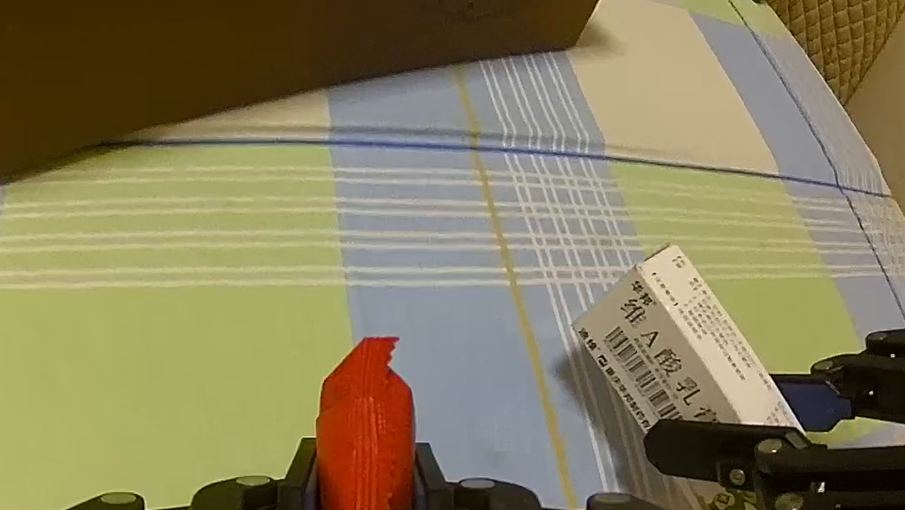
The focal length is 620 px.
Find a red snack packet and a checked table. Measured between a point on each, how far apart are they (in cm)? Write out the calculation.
Red snack packet: at (366, 452), depth ≈ 12.5 cm
Checked table: at (138, 319), depth ≈ 21.8 cm
Difference in the image plane ≈ 8.9 cm
Depth difference = 21.8 − 12.5 = 9.3 cm
Distance = √(difference in the image plane² + depth difference²) = √(8.9² + 9.3²) = 12.9 cm
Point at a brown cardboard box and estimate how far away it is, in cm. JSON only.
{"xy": [262, 3], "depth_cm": 22.3}
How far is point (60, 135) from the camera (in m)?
0.231
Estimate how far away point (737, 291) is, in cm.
27.9
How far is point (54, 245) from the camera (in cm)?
22.5
